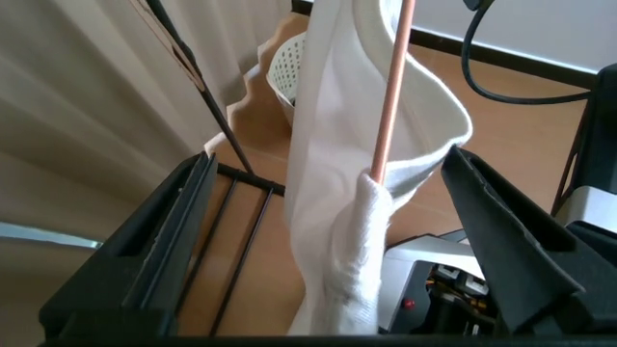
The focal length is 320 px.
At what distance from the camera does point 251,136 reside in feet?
4.745

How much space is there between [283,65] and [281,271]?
32.53 inches

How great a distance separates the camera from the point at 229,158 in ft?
4.635

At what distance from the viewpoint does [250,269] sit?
1249 millimetres

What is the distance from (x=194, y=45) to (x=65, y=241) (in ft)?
2.198

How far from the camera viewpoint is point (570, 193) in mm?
408

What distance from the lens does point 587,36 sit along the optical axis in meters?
1.206

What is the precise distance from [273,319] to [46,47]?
3.465ft

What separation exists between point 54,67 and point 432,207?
49.44 inches

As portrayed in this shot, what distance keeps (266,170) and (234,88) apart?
388 millimetres

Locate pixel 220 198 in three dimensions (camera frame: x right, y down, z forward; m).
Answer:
(-0.366, 0.111, 1.349)

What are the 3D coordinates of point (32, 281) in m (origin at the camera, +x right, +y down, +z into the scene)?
(-0.617, 0.249, 0.701)

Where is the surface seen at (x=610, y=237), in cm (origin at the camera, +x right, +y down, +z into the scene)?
(36.0, 7.8, 36.7)

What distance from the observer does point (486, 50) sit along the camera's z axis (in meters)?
1.403

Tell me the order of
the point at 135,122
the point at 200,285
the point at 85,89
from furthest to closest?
the point at 200,285
the point at 135,122
the point at 85,89

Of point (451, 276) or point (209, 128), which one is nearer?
point (451, 276)

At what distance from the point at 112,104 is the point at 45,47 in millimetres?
207

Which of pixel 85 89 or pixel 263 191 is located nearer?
pixel 85 89

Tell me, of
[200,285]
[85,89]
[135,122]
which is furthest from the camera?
[200,285]

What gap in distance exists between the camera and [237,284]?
123.1 cm

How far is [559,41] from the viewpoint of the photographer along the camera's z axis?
1.264 m

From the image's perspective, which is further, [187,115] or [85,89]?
[187,115]

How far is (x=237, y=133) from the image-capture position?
1.454 meters
